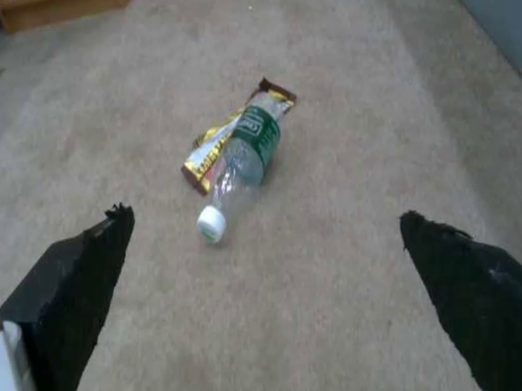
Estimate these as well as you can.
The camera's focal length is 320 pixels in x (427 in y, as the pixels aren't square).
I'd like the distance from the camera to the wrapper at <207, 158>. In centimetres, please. 46.1 cm
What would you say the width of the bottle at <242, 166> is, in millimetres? 56 mm
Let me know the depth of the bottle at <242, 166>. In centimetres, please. 39.9 cm
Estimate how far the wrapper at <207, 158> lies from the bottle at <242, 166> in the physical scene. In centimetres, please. 8.1 cm
